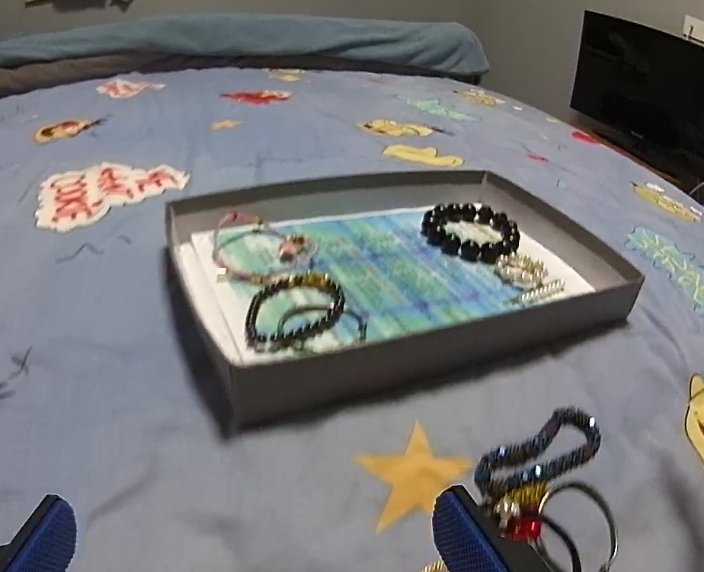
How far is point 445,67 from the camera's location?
128.8cm

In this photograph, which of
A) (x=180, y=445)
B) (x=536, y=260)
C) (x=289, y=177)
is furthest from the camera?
(x=289, y=177)

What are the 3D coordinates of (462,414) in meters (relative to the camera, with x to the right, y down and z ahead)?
(0.054, 0.059, 0.214)

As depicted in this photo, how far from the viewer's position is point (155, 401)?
193mm

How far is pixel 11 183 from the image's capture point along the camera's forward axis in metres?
0.409

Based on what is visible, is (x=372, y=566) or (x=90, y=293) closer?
(x=372, y=566)

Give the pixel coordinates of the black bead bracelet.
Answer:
[470,231]

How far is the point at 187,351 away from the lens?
228 millimetres

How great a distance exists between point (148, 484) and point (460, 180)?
0.367m

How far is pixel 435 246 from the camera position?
0.358m

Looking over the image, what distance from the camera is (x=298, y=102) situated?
2.574ft

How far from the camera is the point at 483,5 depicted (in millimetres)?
2236

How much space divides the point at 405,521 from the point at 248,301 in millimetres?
156

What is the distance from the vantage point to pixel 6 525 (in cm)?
12.0

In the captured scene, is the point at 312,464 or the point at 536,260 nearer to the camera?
the point at 312,464

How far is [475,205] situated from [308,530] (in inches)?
13.93

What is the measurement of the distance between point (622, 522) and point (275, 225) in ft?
0.997

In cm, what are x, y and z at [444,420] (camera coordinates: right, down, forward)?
(4.4, 6.1, 20.9)
